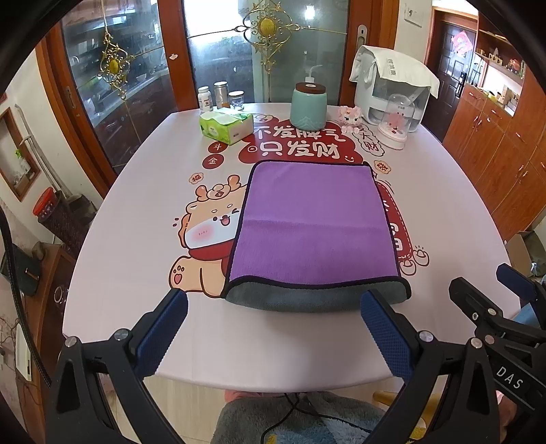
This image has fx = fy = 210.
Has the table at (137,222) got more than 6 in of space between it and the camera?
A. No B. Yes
B.
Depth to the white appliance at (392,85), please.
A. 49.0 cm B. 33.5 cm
A.
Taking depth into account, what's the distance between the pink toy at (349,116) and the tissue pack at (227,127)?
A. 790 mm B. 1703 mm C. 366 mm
C.
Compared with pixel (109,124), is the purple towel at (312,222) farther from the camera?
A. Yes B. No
B.
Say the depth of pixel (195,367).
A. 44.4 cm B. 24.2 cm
B.
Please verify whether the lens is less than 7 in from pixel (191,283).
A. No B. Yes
A.
